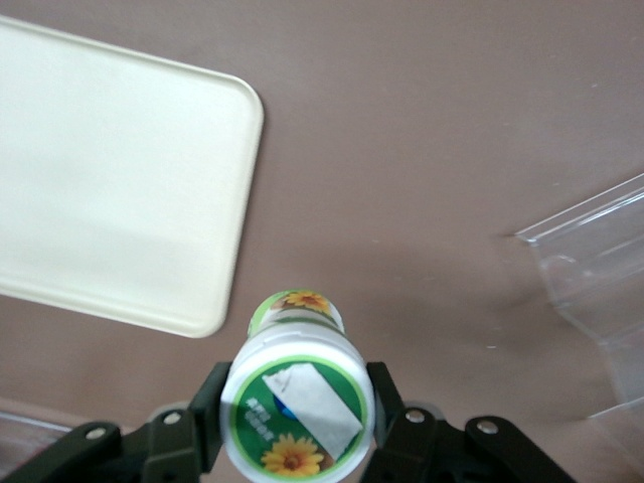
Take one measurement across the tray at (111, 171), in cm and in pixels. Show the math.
True size ≈ 27.5 cm
Opposite edges: (80, 312), (137, 52)
Size in the image = √((137 - 80)² + (312 - 52)²) = 266 px
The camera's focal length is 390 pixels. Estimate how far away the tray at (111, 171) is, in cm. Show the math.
Depth = focal length × true size / size in the image = 390 × 27.5 / 266 = 40.3 cm
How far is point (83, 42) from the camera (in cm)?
36.0
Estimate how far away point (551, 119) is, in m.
0.370
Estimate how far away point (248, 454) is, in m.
0.131
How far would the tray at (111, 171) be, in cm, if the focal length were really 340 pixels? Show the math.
Depth = focal length × true size / size in the image = 340 × 27.5 / 266 = 35.2 cm
